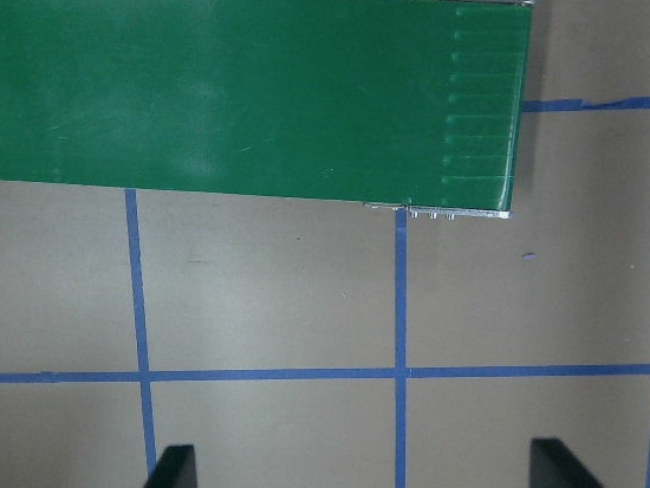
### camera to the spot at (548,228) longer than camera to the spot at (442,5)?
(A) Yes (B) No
A

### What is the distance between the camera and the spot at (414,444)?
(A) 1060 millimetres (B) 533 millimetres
B

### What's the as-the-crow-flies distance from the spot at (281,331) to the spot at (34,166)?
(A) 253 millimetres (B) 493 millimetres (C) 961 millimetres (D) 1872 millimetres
A

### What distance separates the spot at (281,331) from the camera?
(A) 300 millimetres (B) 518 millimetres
B

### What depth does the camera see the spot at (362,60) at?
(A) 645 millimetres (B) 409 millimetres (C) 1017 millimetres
B

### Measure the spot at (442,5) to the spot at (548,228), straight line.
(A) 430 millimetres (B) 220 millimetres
B

